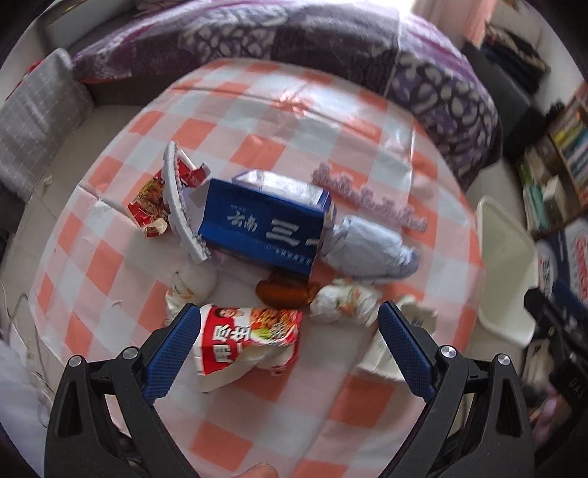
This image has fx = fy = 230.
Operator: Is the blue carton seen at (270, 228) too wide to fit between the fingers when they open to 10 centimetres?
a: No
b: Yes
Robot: a
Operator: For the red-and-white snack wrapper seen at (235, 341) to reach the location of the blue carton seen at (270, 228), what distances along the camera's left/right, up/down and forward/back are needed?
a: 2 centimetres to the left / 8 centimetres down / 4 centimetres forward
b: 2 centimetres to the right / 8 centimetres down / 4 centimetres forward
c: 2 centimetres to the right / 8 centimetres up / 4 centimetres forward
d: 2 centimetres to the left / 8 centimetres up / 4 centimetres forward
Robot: c
